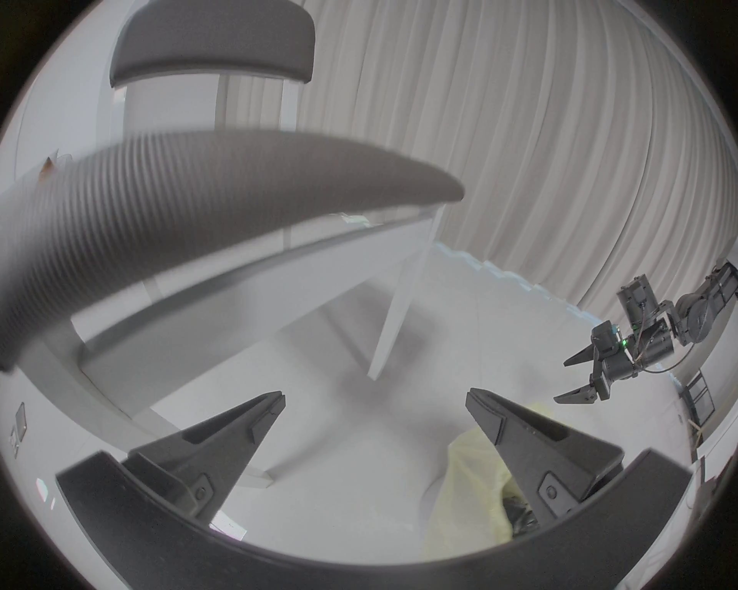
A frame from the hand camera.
The spot at pixel (348, 250) sits 13.4 centimeters from the camera.
The spot at pixel (419, 222) sits 21.2 centimeters from the camera.
The spot at pixel (414, 356) sits 55.7 centimeters from the camera.
